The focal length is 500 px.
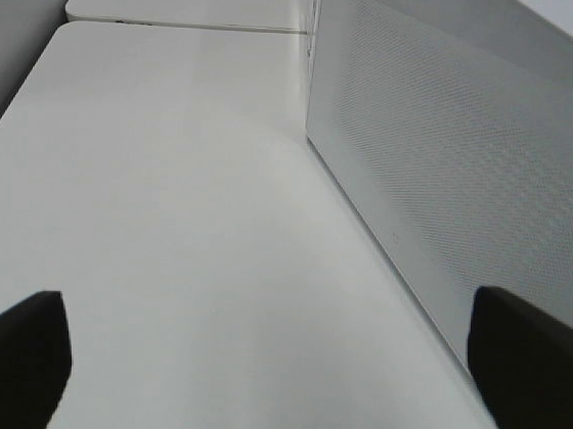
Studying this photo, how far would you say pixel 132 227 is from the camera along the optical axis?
0.45m

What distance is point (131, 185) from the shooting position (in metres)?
0.48

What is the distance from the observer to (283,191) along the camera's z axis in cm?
48.3

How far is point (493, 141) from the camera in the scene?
280 millimetres

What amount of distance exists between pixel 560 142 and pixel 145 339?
29.8 cm

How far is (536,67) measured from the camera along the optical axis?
0.781 ft

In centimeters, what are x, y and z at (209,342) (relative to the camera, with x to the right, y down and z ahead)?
(-5.8, 9.5, 37.9)

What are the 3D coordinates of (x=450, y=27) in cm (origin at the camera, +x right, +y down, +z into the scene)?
(9.2, -10.6, 28.5)

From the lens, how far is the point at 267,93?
58.2 centimetres

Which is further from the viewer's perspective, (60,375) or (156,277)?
(156,277)

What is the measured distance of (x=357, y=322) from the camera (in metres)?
0.40

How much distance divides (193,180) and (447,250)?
0.25 meters

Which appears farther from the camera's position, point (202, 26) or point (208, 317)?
point (202, 26)

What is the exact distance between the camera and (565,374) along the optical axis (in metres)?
0.09

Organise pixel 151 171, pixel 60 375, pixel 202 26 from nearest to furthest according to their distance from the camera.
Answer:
1. pixel 60 375
2. pixel 151 171
3. pixel 202 26

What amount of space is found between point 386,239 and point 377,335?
8.7cm

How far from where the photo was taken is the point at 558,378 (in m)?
0.09

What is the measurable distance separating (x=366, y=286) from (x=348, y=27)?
0.688ft

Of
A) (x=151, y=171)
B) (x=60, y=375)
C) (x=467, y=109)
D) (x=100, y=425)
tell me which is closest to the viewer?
(x=60, y=375)

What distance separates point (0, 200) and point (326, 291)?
1.014ft

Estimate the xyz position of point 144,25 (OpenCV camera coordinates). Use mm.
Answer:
(-192, -257, 673)

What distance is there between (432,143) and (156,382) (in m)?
0.25

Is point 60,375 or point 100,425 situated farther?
point 100,425
